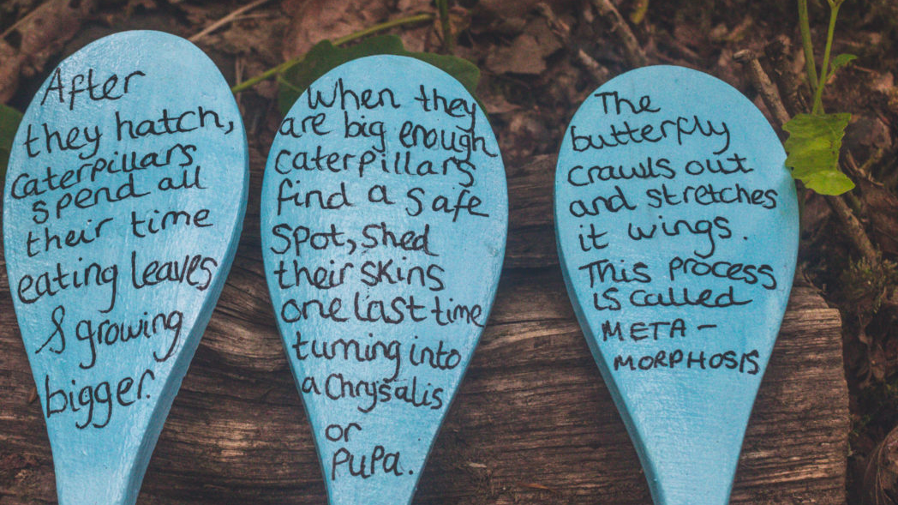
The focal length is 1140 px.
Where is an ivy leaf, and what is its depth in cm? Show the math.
Location: (356, 51)
Edges: (281, 74), (479, 68)
Size in pixels = √((479 - 281)² + (74 - 68)²) = 198 px
Actual size ≈ 4.8 cm
Depth = focal length · actual size / size in pixels = 1140 · 4.8 / 198 = 27.6 cm
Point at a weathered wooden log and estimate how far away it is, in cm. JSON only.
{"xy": [258, 464], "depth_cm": 24.5}
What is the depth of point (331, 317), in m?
0.24
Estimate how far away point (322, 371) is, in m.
0.24
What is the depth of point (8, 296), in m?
0.25
